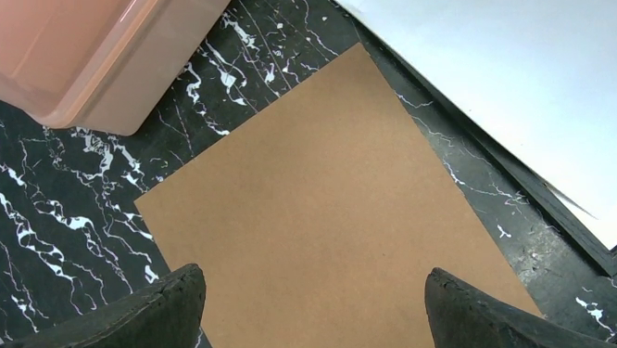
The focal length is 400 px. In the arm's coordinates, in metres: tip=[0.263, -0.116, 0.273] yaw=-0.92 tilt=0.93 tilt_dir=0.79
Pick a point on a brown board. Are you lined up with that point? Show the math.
Brown board: at (317, 212)
Spot straight below the gripper: (363, 253)
Gap right in the picture: about -0.047 m
Gap up in the picture: about 0.041 m
Picture right, in the arm's axes = (cos(yaw), sin(yaw)) = (cos(-0.92), sin(-0.92)) = (0.606, -0.796)
Picture up, in the arm's axes = (-sin(yaw), cos(yaw)) = (0.796, 0.606)
Move = gap right * picture right + gap up * picture up = -0.047 * (0.606, -0.796) + 0.041 * (0.796, 0.606) = (0.004, 0.062) m
New position = tip + move = (0.263, -0.116) + (0.004, 0.062) = (0.267, -0.054) m
Distance to move = sqrt(0.004^2 + 0.062^2) = 0.062 m
Lined up (within 0.02 m)? 0.062 >= 0.02, so no
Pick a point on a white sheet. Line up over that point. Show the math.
White sheet: at (576, 75)
Spot straight below the gripper: (363, 253)
Gap right in the picture: about 0.200 m
Gap up in the picture: about 0.165 m
Picture right, in the arm's axes = (cos(yaw), sin(yaw)) = (cos(-0.92), sin(-0.92)) = (0.606, -0.796)
Picture up, in the arm's axes = (-sin(yaw), cos(yaw)) = (0.796, 0.606)
Move = gap right * picture right + gap up * picture up = 0.200 * (0.606, -0.796) + 0.165 * (0.796, 0.606) = (0.253, -0.059) m
New position = tip + move = (0.263, -0.116) + (0.253, -0.059) = (0.516, -0.175) m
Distance to move = sqrt(0.253^2 + (-0.059)^2) = 0.260 m
Lined up before moving (within 0.02 m)? 0.260 >= 0.02, so no
